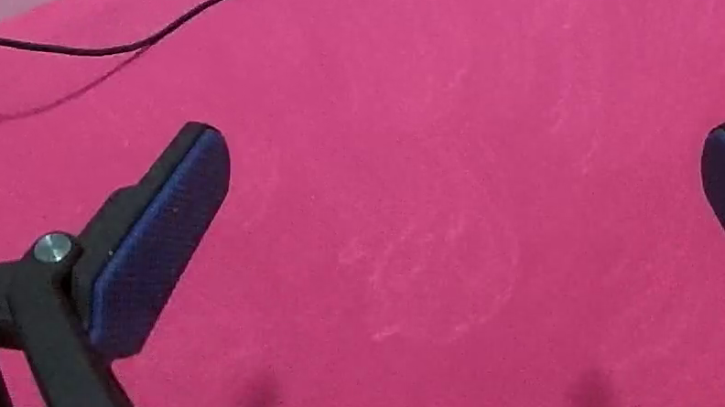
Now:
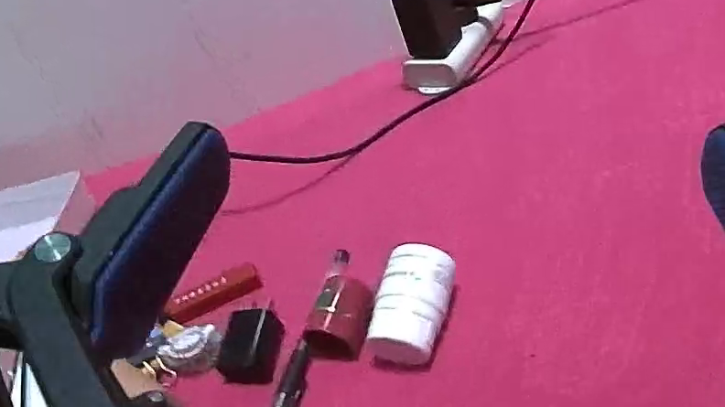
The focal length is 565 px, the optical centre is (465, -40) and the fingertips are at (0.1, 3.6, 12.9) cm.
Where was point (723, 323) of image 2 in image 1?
[611, 260]
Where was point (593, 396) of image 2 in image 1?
[469, 346]
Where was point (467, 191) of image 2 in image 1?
[288, 97]
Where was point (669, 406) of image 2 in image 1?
[559, 361]
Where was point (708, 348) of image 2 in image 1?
[596, 291]
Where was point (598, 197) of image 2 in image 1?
[447, 112]
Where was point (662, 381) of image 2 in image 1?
[546, 331]
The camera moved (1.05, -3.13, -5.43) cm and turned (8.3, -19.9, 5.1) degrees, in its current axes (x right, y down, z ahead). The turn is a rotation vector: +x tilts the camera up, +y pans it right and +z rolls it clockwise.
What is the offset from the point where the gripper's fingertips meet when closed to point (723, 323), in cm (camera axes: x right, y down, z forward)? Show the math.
Same point in image 1: (611, 260)
Lens distortion: too large to triangulate
Depth by eye ~ 19.7 cm
Right of the camera ~ 11.7 cm
Down from the camera ~ 16.4 cm
Offset = (right, down, depth) - fingertips = (11.7, 16.4, 19.7) - (0.1, 3.6, 12.9) = (11.6, 12.8, 6.8) cm
Between the fingers? no
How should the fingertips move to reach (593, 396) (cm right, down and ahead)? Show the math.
Same point in image 1: (469, 346)
Lens distortion: too large to triangulate
Depth by eye ~ 18.6 cm
Right of the camera ~ 5.6 cm
Down from the camera ~ 18.9 cm
Offset = (right, down, depth) - fingertips = (5.6, 18.9, 18.6) - (0.1, 3.6, 12.9) = (5.5, 15.3, 5.7) cm
Between the fingers? no
